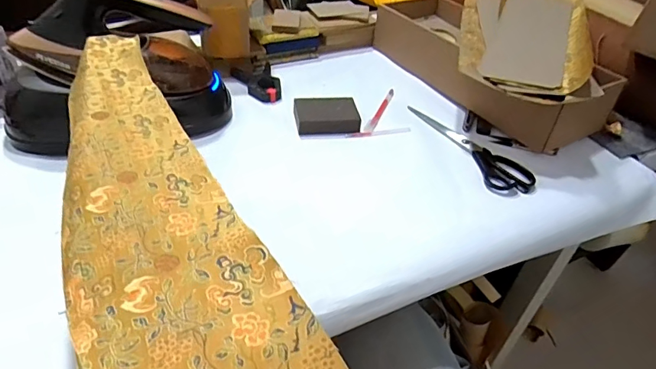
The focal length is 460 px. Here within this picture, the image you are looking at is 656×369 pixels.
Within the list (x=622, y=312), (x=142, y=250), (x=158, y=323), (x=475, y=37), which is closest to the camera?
(x=158, y=323)

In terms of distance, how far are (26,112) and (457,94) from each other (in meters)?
0.654

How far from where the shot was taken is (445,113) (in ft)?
2.527

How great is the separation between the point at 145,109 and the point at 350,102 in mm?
385

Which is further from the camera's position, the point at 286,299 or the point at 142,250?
the point at 142,250

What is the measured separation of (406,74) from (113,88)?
0.567 metres

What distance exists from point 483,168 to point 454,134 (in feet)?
0.280

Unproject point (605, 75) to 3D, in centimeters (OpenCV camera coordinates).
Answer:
(42.6, -16.6, 69.9)

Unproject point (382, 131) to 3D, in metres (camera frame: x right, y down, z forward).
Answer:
(0.086, -0.083, 0.719)

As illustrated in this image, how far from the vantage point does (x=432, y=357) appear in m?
0.633

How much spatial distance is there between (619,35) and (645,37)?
6.4 cm

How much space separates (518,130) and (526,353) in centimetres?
77.7

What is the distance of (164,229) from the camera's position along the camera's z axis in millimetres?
312

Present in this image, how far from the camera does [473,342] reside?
0.907 m

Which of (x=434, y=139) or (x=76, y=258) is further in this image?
(x=434, y=139)

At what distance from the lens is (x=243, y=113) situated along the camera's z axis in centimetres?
73.0

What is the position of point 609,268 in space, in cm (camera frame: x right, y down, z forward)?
(87.6, 26.1, 142.2)

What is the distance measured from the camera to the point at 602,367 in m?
1.248

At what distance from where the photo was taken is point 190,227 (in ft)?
1.026

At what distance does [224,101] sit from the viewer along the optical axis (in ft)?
2.327

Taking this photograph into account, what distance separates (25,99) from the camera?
1.977 feet

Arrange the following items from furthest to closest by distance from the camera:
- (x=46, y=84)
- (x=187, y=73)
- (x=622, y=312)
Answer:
(x=622, y=312)
(x=187, y=73)
(x=46, y=84)
